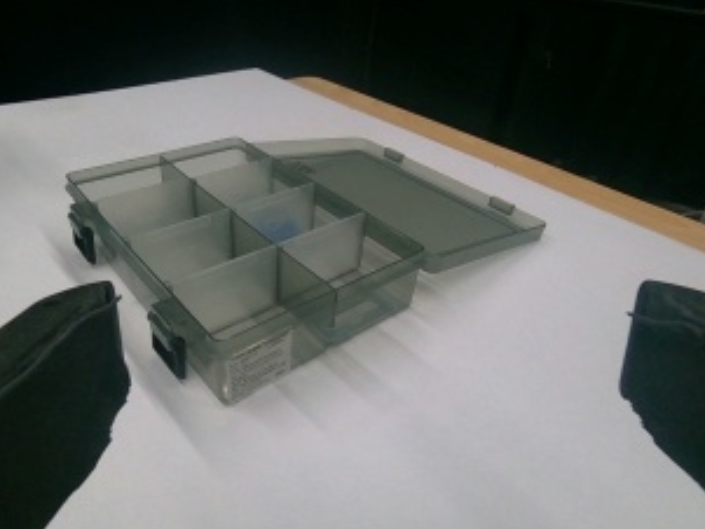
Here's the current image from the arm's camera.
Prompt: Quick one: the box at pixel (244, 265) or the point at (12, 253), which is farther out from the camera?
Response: the point at (12, 253)

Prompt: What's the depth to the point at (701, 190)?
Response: Approximately 162.5cm.

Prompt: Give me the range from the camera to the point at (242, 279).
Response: 26.1cm or so.

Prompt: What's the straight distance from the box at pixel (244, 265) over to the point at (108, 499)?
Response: Roughly 11.9cm.

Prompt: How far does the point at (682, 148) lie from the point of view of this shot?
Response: It's 158.7cm away.

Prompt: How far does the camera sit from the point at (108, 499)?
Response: Somewhere near 18.9cm.

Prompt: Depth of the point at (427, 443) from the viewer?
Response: I'd say 22.7cm.

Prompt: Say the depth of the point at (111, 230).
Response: Estimated at 26.6cm.

